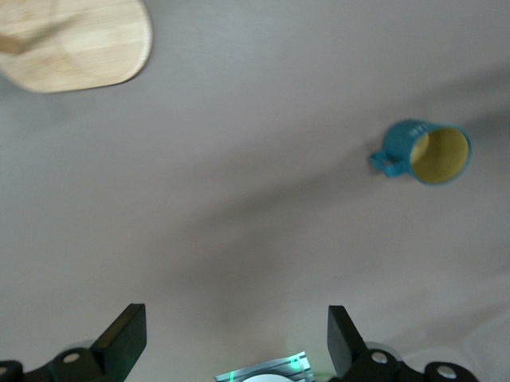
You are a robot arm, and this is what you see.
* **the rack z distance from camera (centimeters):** 42.1
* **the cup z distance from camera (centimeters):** 47.0
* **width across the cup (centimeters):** 7.9
